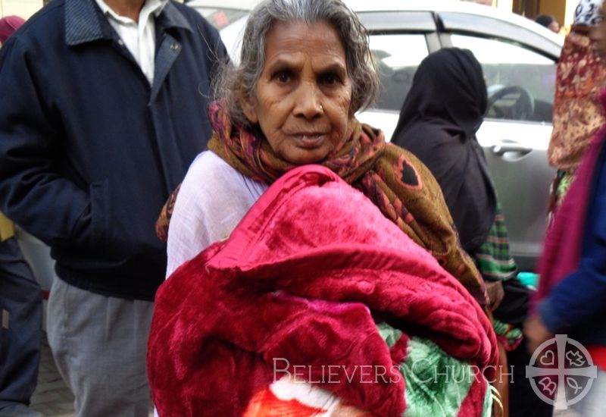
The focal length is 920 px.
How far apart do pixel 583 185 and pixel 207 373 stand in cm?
112

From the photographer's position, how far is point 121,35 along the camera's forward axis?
2734 millimetres

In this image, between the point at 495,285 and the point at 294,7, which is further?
the point at 495,285

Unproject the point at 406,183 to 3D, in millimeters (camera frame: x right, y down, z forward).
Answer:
(218, -52, 1936)

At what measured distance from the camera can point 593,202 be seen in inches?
86.7

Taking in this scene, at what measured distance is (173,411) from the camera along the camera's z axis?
164 centimetres

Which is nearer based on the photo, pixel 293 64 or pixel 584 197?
pixel 293 64

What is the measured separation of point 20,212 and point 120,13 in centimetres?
66

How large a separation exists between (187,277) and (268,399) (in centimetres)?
27

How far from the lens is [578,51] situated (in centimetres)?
380

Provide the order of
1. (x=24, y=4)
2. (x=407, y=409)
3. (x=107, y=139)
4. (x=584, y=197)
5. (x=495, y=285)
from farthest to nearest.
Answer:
1. (x=24, y=4)
2. (x=495, y=285)
3. (x=107, y=139)
4. (x=584, y=197)
5. (x=407, y=409)

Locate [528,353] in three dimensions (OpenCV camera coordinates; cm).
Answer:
(88, 57, 360)

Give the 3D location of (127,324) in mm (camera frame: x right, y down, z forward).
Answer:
(-520, 343, 2729)

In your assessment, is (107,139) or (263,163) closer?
(263,163)

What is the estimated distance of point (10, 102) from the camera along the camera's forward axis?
2.59 metres

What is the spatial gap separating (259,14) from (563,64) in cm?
234

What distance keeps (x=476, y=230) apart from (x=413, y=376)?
185 centimetres

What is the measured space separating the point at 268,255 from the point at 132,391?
1362 mm

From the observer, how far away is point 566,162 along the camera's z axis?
3.73 meters

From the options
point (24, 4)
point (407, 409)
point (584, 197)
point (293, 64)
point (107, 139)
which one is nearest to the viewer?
point (407, 409)

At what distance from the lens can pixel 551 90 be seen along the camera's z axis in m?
5.56

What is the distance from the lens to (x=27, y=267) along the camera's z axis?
4.65 metres

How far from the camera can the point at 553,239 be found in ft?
7.79
